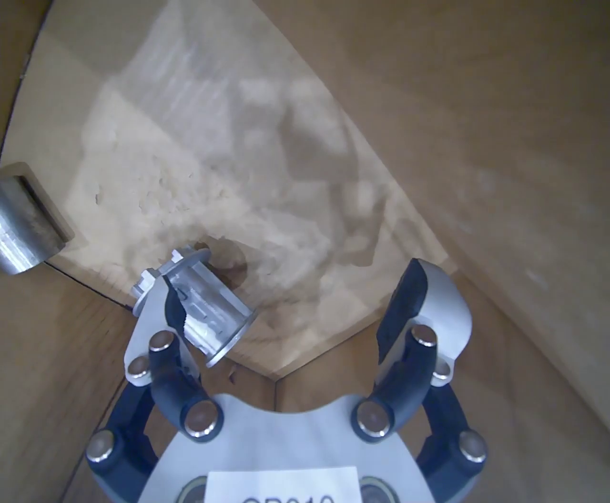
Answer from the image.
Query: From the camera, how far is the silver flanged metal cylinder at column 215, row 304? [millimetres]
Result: 133
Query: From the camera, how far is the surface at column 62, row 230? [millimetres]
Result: 154
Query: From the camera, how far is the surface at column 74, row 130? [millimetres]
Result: 121
